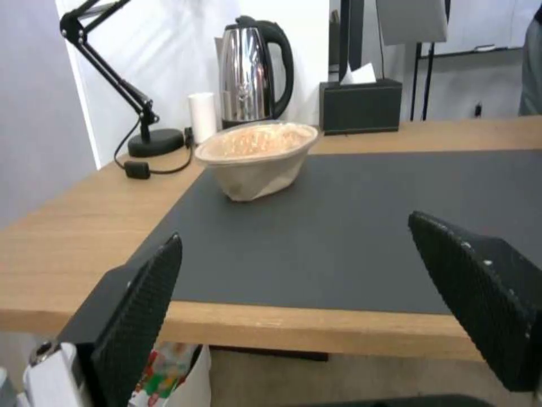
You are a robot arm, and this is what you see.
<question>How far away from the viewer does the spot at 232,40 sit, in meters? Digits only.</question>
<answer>0.678</answer>
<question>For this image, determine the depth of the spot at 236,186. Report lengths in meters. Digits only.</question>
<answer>0.400</answer>
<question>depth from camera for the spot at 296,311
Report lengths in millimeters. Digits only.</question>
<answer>229</answer>
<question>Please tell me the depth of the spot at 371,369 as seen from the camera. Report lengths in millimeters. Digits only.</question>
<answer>1143</answer>
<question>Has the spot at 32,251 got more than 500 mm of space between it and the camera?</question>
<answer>No</answer>
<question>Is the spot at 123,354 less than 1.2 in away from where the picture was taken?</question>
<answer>No</answer>
